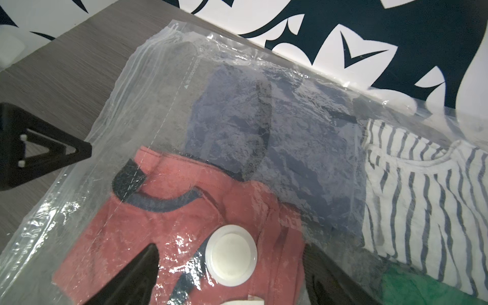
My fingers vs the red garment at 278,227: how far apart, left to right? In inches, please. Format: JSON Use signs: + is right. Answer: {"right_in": 2.0}
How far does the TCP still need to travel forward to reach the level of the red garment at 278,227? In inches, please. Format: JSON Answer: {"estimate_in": 3.6}
